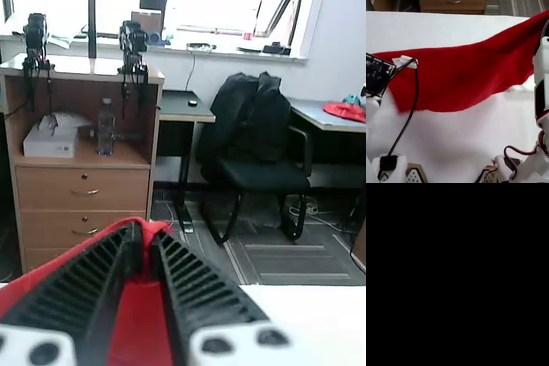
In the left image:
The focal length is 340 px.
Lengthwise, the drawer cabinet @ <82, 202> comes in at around 53 cm.
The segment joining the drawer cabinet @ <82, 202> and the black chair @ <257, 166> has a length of 107 cm.
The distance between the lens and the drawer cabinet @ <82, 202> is 149 cm.
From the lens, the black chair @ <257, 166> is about 203 cm away.
